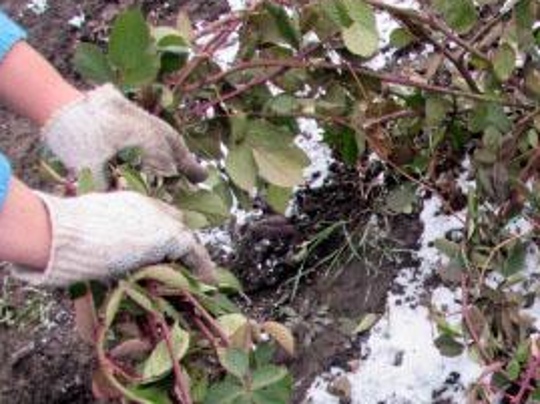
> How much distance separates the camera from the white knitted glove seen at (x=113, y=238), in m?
1.220 m.
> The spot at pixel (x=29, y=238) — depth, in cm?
123.9 cm.
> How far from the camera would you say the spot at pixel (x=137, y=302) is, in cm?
121.9 cm.
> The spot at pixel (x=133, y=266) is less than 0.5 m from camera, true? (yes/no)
No.
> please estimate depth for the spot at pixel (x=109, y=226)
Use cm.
122.6 cm.
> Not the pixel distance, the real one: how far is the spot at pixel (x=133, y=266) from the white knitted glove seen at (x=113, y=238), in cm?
3.6 cm.
